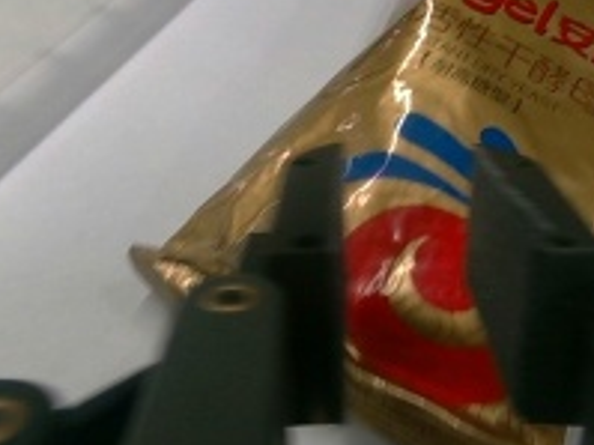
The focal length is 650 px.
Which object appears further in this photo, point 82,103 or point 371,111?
point 82,103

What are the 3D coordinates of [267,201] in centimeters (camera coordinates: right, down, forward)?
(-0.6, -0.4, 13.5)

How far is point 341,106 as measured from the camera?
14.8cm

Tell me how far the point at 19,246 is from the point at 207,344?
110mm

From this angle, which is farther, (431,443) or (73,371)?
(73,371)

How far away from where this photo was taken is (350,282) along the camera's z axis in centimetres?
12.7

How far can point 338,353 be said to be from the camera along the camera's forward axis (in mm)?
85

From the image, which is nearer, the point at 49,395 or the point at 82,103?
the point at 49,395

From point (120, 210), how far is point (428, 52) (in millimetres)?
86

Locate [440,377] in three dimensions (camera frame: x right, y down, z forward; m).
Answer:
(0.027, 0.029, 0.119)

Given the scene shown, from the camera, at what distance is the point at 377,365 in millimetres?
122

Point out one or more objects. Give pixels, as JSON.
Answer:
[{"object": "gold foil packet", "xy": [508, 138]}]

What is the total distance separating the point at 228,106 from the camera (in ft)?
0.62

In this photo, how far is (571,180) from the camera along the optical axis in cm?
13.5

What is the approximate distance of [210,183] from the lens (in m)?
0.17

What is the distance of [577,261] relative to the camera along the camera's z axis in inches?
2.93

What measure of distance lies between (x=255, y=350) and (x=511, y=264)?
3.7cm

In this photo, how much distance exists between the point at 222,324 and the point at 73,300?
0.09 m
